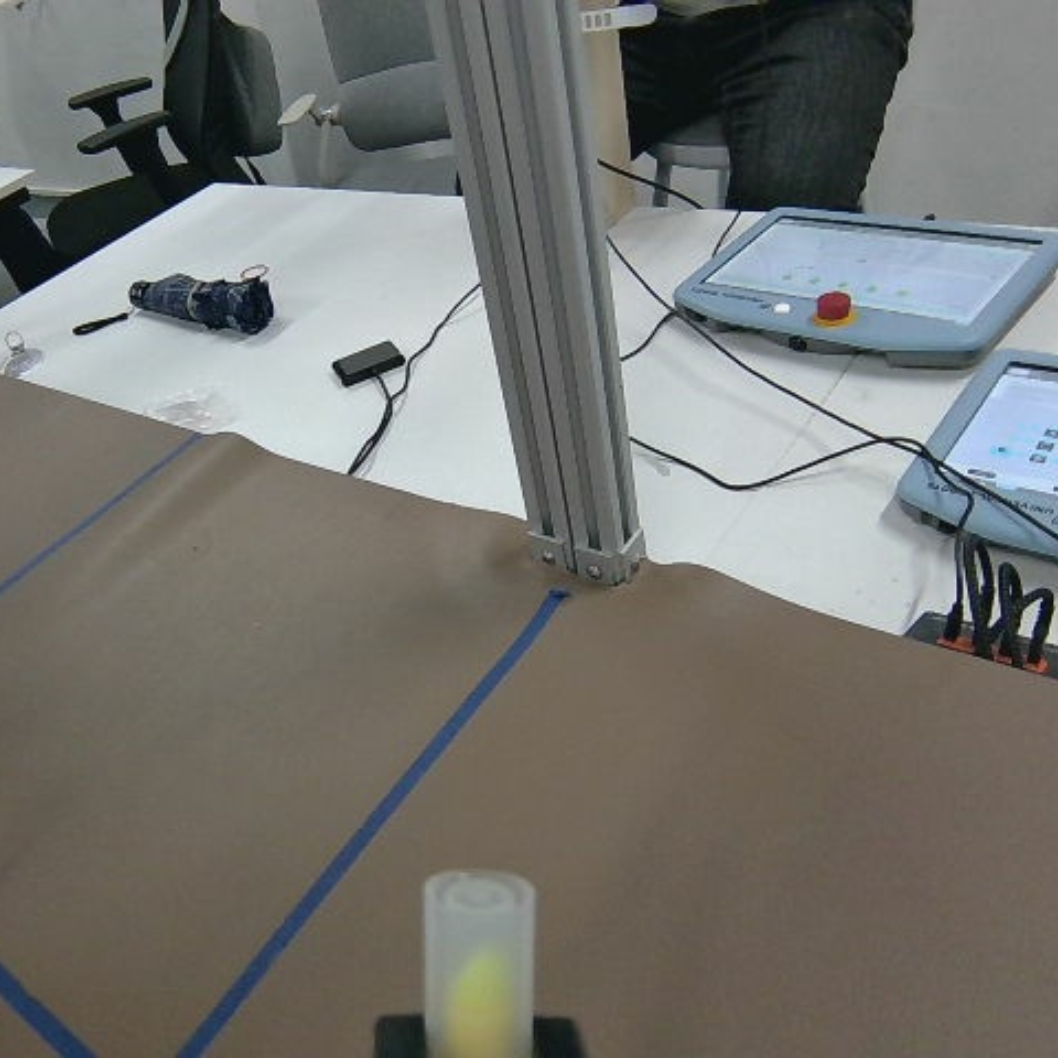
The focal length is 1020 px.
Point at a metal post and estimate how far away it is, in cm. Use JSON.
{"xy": [510, 54], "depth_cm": 43.9}
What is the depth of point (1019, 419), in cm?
75.9
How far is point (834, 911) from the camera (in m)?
0.435
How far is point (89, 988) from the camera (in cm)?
49.4
